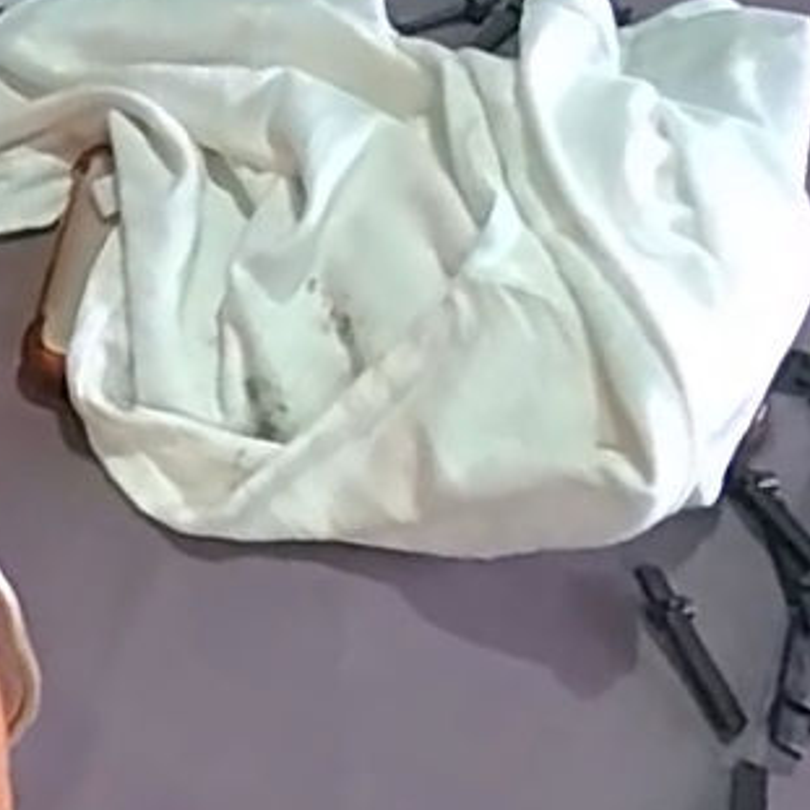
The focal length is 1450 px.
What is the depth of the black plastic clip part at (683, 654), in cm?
28.3
